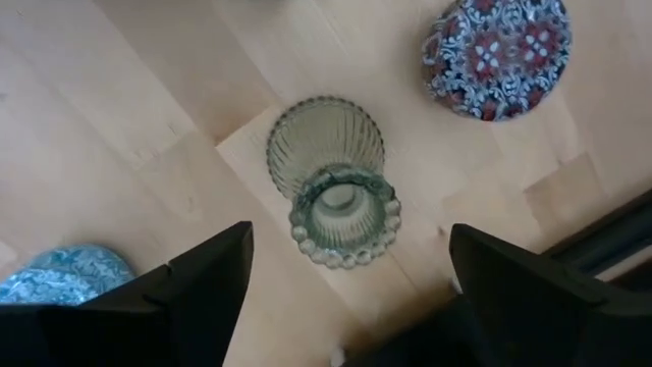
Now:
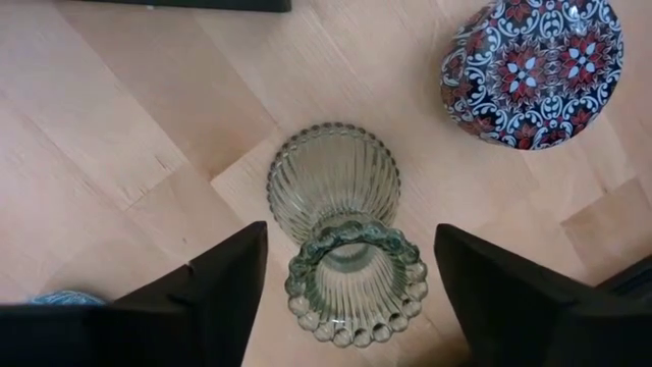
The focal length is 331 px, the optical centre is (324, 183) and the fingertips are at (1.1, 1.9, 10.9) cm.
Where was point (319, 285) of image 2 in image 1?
[315, 220]
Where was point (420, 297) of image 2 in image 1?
[395, 227]
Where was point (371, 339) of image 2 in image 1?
[356, 263]
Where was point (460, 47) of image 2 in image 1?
[437, 31]
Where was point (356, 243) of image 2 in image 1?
[346, 183]
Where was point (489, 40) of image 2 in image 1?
[460, 25]
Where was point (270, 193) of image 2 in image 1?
[269, 157]
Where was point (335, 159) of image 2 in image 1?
[328, 127]
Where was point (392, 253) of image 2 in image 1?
[375, 193]
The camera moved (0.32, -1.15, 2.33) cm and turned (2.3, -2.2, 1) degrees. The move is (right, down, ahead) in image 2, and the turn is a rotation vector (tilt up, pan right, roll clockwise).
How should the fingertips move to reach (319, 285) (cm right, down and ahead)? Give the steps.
Match in image 1: (315, 220)
Lens distortion: small
With the camera's turn undone = (315, 220) rotated by (-2.3, 2.2, -1) degrees = (328, 234)
Parallax in y = 234 - 285 = -51 px
Pixels from centre = 234 - 183 = 51 px
Depth = (focal length · move down - pixels from centre · move ahead) / parallax = (331 · (-1.15) - 51 · 2.33) / (-51) = (-380.65 - 118.83) / (-51) = -499.48 / (-51) = 9.8 cm
Right of the camera = (x - centre x) · depth / focal length = (319 - 324) · 9.8 / 331 = -0.1 cm
Down from the camera = (y - centre y) · depth / focal length = (285 - 183) · 9.8 / 331 = 3.0 cm
From the fingertips = (right, down, depth) - fingertips = (-0.1, 3.0, 9.8) - (1.1, 1.9, 10.9) = (-1.2, 1.1, -1.1) cm
Between the fingers? yes
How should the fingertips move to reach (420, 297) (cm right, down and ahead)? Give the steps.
Match in image 1: (395, 227)
Lens distortion: small
With the camera's turn undone = (395, 227) rotated by (-2.3, 2.2, -1) degrees = (410, 240)
Parallax in y = 240 - 297 = -57 px
Pixels from centre = 240 - 183 = 57 px
Depth = (focal length · move down - pixels from centre · move ahead) / parallax = (331 · (-1.15) - 57 · 2.33) / (-57) = (-380.65 - 132.81) / (-57) = -513.46 / (-57) = 9.0 cm
Right of the camera = (x - centre x) · depth / focal length = (420 - 324) · 9.0 / 331 = 2.6 cm
Down from the camera = (y - centre y) · depth / focal length = (297 - 183) · 9.0 / 331 = 3.1 cm
From the fingertips = (right, down, depth) - fingertips = (2.6, 3.1, 9.0) - (1.1, 1.9, 10.9) = (1.5, 1.2, -1.9) cm
Between the fingers? yes
